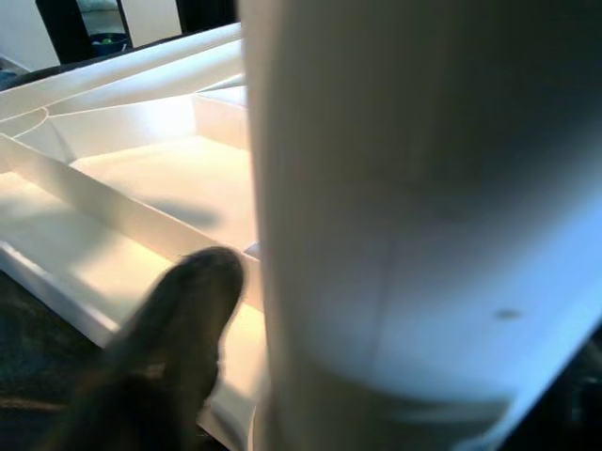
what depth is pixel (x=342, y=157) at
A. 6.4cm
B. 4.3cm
A
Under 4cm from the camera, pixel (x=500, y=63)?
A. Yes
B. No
B
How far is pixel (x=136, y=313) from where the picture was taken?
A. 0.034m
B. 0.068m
B
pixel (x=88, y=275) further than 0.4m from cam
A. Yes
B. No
B
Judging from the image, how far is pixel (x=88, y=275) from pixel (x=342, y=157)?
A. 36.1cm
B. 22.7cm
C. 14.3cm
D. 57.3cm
C
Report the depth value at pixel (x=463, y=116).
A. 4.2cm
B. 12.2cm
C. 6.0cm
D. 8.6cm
C
